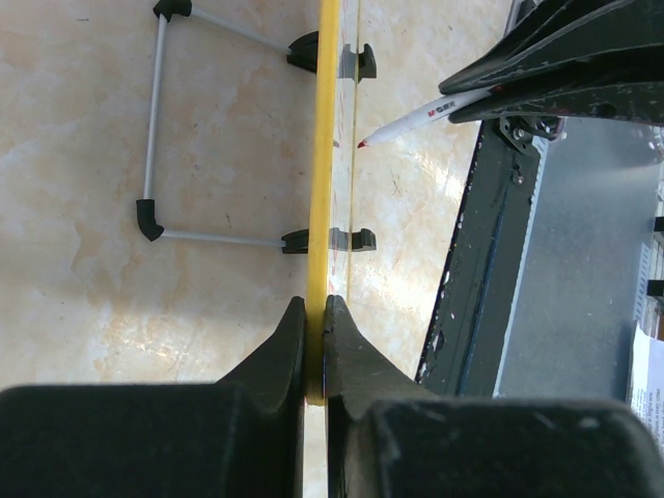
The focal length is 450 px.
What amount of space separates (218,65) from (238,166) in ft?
0.232

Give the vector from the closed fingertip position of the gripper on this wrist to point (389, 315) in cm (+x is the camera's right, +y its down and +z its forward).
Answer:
(5.6, 4.1, 25.5)

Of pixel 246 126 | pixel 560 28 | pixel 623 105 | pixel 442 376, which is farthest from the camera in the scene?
pixel 442 376

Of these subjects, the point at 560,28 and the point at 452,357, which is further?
the point at 452,357

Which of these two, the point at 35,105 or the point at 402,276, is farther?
the point at 402,276

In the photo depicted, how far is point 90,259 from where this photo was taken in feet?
0.829

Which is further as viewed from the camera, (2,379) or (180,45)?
(180,45)

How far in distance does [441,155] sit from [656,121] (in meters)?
0.280

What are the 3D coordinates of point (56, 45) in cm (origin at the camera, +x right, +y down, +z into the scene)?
(-15.6, -11.5, 24.6)

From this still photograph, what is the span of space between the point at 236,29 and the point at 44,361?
0.812 feet

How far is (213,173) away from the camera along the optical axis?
0.303 meters

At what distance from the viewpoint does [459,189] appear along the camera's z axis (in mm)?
476

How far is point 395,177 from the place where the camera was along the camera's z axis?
0.416m

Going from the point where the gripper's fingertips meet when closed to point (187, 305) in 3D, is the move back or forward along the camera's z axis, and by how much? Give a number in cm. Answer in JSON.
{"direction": "forward", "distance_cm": 13.9}

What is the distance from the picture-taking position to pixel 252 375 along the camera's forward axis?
8.2 cm

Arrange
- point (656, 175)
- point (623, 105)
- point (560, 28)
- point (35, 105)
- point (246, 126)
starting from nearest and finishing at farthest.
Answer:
point (623, 105) → point (560, 28) → point (35, 105) → point (246, 126) → point (656, 175)

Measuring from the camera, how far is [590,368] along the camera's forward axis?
64.8cm

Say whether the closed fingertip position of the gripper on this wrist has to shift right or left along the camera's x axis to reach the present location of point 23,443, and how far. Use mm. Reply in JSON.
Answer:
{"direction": "left", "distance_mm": 17}

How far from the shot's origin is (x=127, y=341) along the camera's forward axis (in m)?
0.264

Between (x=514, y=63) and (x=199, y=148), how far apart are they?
0.640 ft

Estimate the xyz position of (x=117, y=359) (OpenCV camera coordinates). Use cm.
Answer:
(-12.7, 6.5, 26.0)

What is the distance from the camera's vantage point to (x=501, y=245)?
51.7cm

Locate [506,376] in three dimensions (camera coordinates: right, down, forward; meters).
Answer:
(0.198, 0.144, 0.513)

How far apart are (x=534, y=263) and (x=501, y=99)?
1.261ft

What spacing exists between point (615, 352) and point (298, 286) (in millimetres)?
601

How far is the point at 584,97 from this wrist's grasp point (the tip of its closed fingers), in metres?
0.155

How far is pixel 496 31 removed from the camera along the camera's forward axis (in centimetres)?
53.5
